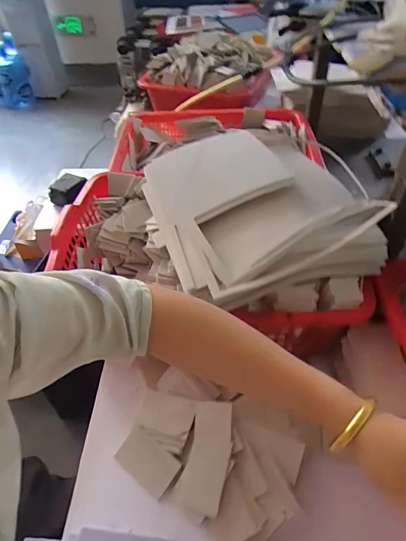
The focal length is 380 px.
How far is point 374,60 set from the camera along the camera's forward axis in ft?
2.236

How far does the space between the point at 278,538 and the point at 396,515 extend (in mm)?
137

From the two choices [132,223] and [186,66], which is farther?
[186,66]

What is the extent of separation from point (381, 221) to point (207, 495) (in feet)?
1.398

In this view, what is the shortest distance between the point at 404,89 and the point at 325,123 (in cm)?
46.5

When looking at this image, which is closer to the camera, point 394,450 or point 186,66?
point 394,450

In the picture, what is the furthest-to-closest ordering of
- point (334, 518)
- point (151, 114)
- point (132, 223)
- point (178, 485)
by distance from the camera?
point (151, 114), point (132, 223), point (178, 485), point (334, 518)

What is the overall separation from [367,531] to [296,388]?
0.244m

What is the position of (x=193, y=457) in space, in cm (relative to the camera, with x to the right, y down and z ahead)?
(-1.3, 25.2, 50.1)

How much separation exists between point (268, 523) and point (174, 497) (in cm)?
12.3

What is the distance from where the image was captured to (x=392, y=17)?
74.1cm

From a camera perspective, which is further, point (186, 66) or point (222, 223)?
point (186, 66)

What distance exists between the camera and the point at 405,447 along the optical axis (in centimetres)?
29.0

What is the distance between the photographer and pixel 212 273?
1.538ft

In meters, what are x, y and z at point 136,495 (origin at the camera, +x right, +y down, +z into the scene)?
(-0.089, 0.302, 0.497)

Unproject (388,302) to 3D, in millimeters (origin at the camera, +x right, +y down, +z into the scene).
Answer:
(254, 44, 522)

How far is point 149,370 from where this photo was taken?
0.592 meters

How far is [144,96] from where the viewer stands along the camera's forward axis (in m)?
2.104

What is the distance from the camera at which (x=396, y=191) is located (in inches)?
20.08

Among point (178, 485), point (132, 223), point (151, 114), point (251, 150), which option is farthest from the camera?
point (151, 114)

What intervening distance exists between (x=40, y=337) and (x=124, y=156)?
0.746 metres

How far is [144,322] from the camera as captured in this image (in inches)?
14.14

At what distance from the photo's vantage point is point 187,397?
54.4 cm
